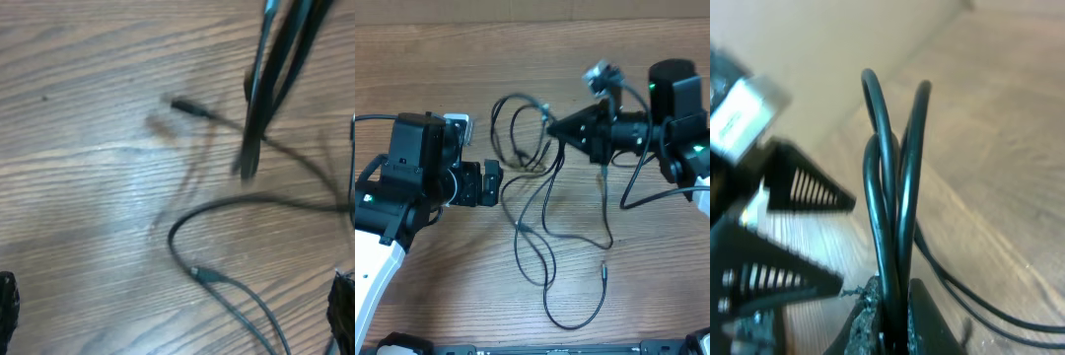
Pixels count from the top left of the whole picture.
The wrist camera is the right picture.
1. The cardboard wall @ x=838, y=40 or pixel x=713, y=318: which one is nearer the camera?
Pixel x=713, y=318
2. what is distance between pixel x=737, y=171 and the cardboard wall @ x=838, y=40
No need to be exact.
Roughly 0.73 m
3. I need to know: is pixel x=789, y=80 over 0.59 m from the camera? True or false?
True
